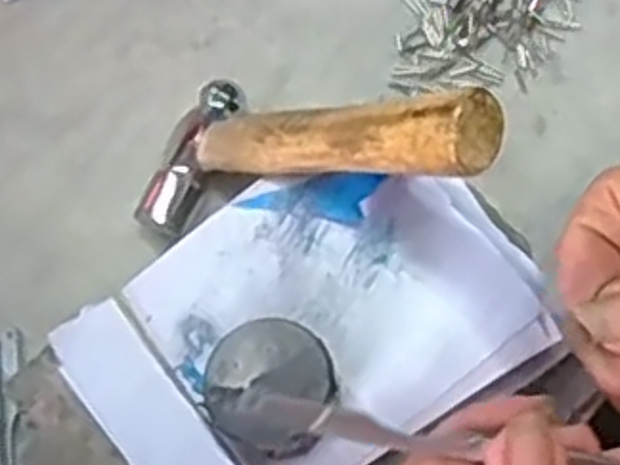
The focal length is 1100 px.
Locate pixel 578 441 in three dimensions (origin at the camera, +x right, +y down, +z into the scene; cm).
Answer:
(7.0, 5.4, 28.6)

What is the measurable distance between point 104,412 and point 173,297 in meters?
0.04

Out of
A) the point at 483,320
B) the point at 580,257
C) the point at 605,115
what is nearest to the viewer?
the point at 580,257

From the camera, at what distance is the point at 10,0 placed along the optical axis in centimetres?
45.0

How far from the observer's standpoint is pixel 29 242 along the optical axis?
0.42 metres

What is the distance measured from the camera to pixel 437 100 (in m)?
0.30

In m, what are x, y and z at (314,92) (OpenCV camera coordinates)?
(0.002, -0.054, 0.424)

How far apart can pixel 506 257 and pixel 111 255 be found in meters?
0.15

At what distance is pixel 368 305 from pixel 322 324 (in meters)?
0.02

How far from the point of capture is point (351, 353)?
0.35m

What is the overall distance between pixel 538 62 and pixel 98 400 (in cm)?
20.7

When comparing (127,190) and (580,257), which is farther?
(127,190)

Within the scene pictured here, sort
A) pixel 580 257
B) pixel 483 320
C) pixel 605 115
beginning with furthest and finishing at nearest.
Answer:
pixel 605 115, pixel 483 320, pixel 580 257

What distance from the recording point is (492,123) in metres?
0.30

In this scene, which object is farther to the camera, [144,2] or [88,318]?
[144,2]

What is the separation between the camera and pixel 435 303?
0.35m

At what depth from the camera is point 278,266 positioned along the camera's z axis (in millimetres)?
358

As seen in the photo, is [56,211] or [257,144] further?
[56,211]

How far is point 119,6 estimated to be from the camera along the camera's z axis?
1.459 feet

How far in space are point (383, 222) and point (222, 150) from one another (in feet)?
0.21

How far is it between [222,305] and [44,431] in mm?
67

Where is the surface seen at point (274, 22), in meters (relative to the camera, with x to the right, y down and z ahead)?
(-0.014, -0.084, 0.437)

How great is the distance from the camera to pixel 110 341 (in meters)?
0.36
